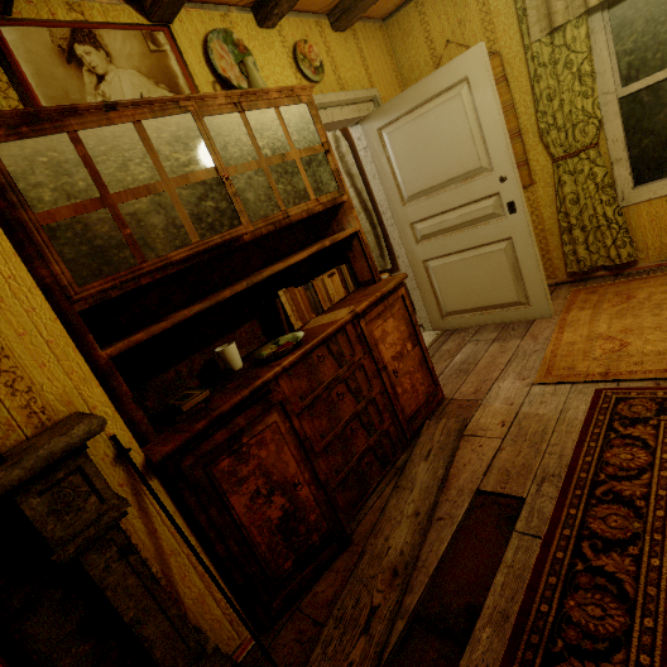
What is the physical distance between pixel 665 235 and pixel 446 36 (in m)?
2.53

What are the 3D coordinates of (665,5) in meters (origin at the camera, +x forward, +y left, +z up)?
(2.93, -2.30, 2.27)

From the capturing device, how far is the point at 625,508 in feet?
5.24

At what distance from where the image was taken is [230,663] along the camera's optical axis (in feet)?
4.66

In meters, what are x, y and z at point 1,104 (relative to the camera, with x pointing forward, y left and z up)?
(1.74, 1.43, 0.98)

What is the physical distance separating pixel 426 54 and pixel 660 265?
2.80 m

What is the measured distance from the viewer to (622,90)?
322 cm

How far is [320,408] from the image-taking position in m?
2.04

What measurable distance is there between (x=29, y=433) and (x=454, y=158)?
328cm

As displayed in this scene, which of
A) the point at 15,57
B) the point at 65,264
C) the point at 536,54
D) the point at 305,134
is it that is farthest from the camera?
the point at 536,54

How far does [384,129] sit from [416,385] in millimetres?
2265

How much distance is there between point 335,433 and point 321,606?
2.50 ft

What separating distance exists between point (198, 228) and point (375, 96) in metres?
2.62

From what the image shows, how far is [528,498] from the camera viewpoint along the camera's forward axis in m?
1.83

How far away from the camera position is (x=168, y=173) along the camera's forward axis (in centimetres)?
171

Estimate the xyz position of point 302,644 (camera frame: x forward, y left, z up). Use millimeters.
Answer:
(1586, 125, -1255)

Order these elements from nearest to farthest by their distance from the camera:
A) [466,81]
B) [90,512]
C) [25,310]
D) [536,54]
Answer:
[90,512]
[25,310]
[466,81]
[536,54]

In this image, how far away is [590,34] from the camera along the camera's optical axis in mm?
3129

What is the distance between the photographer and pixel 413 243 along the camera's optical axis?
151 inches

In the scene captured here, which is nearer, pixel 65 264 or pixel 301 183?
pixel 65 264

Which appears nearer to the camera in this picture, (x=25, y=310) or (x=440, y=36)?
(x=25, y=310)

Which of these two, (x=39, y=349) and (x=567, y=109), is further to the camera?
(x=567, y=109)

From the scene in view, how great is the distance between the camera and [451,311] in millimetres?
3919
